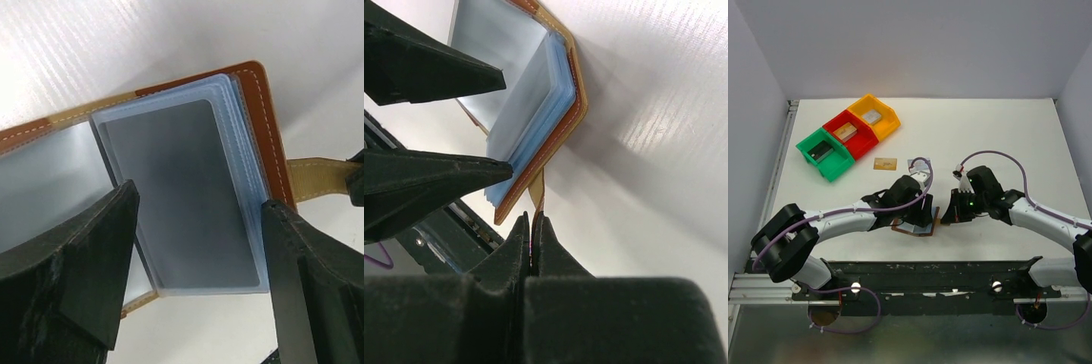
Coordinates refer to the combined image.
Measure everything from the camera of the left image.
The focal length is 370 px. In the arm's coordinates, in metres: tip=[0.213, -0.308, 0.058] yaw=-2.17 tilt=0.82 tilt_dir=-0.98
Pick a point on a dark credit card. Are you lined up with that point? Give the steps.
Dark credit card: at (178, 185)
Spot straight below the gripper: (191, 202)
Gap right in the image ≈ -0.005 m
Gap up in the image ≈ 0.007 m
Image right, in the arm's axes = (cos(yaw), sin(yaw)) = (cos(-2.17), sin(-2.17)) = (-0.564, -0.826)
Image up, in the arm's axes = (-sin(yaw), cos(yaw)) = (0.826, -0.564)
Move = gap right × image right + gap up × image up = -0.005 × (-0.564, -0.826) + 0.007 × (0.826, -0.564) = (0.009, 0.000) m
Goal = tip + move = (0.213, -0.308) + (0.009, 0.000) = (0.222, -0.308) m
Length of the move = √(0.009² + 0.000²) = 0.009 m
Lined up (within 0.02 m)? 0.009 < 0.02, so yes
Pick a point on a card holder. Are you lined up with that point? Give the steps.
Card holder: at (97, 156)
Spot straight below the gripper: (191, 202)
Gap right in the image ≈ -0.035 m
Gap up in the image ≈ 0.018 m
Image right, in the arm's axes = (cos(yaw), sin(yaw)) = (cos(-2.17), sin(-2.17)) = (-0.564, -0.826)
Image up, in the arm's axes = (-sin(yaw), cos(yaw)) = (0.826, -0.564)
Move = gap right × image right + gap up × image up = -0.035 × (-0.564, -0.826) + 0.018 × (0.826, -0.564) = (0.035, 0.019) m
Goal = tip + move = (0.213, -0.308) + (0.035, 0.019) = (0.248, -0.289) m
Length of the move = √(0.035² + 0.019²) = 0.040 m
Lined up (within 0.02 m)? 0.040 ≥ 0.02, so no
